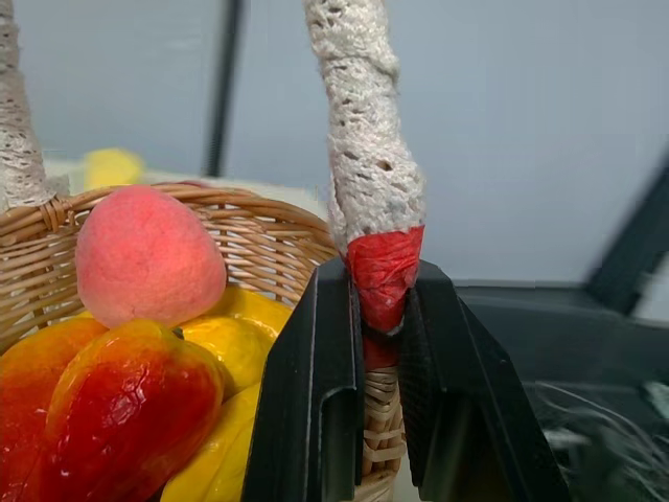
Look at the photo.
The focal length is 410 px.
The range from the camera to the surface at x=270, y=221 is 235 mm.
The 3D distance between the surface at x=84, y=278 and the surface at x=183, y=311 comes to 43 mm.
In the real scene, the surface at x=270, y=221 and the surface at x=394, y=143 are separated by 166 mm, point to point.
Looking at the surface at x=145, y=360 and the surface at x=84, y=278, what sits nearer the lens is the surface at x=145, y=360.
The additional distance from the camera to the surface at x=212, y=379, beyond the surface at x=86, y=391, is 24 mm.
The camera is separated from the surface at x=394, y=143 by 75 mm.
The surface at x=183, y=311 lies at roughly 184 mm from the camera.
